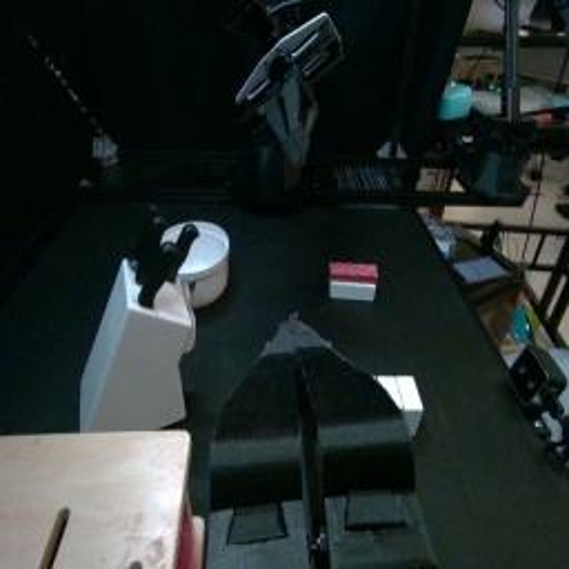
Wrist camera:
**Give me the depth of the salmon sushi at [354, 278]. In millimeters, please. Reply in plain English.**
Measured from the camera, the salmon sushi at [354, 278] is 526 millimeters away.

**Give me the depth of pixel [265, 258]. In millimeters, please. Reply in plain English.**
Measured from the camera, pixel [265, 258] is 592 millimeters away.

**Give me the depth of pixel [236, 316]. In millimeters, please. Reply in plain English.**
Measured from the camera, pixel [236, 316] is 500 millimeters away.

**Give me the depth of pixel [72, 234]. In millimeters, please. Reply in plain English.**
Measured from the camera, pixel [72, 234] is 613 millimeters away.

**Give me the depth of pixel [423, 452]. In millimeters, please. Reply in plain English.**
Measured from the camera, pixel [423, 452] is 380 millimeters away.

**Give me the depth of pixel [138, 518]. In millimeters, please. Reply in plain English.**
Measured from the camera, pixel [138, 518] is 211 millimeters away.

